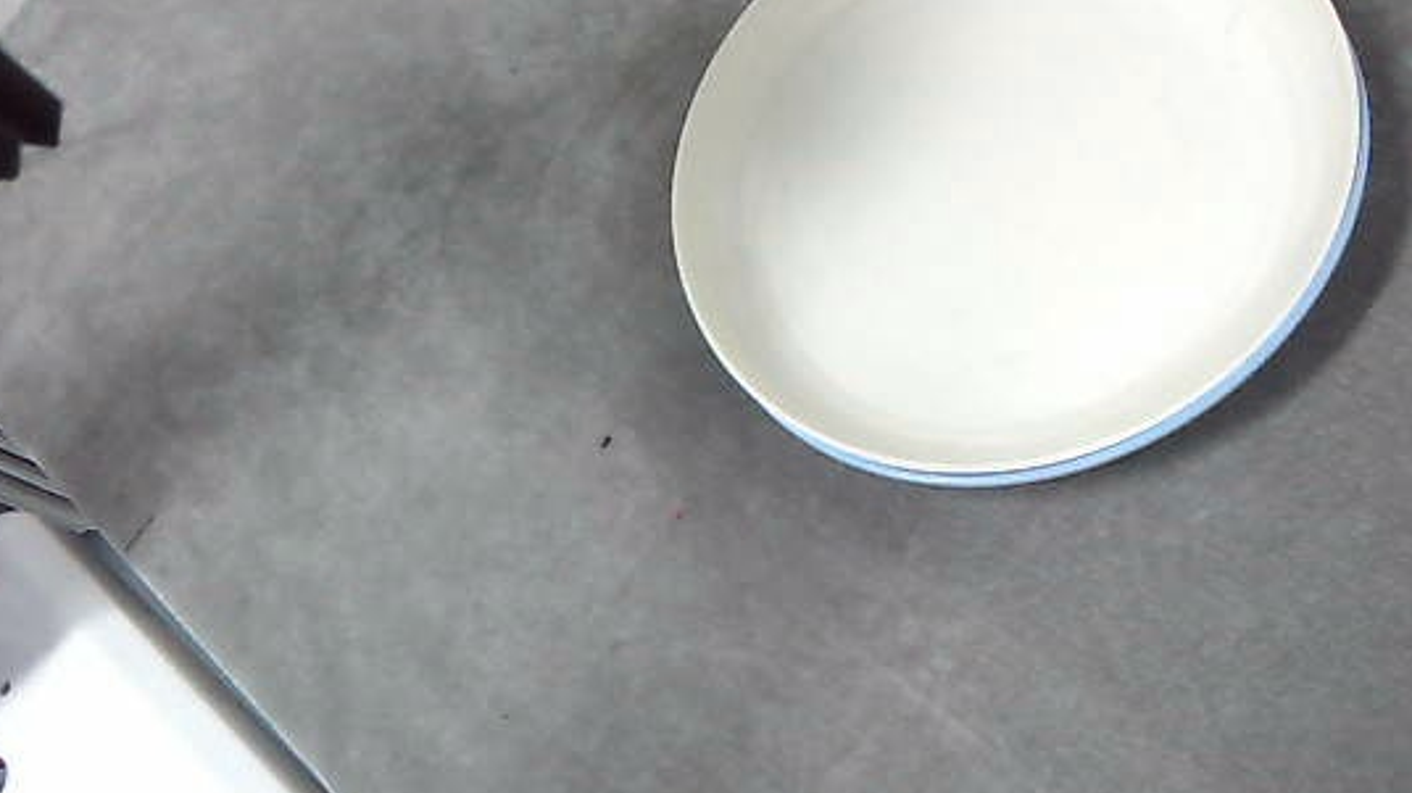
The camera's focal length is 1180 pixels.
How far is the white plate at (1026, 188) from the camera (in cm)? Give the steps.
True size ≈ 20.5 cm
Edge pixels: (670, 208), (1357, 208)
Size in pixels = 1357 - 670 = 687 px
Depth = focal length × true size / size in pixels = 1180 × 20.5 / 687 = 35.2 cm
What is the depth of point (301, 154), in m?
0.517
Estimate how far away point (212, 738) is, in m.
0.432
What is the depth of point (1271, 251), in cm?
33.1
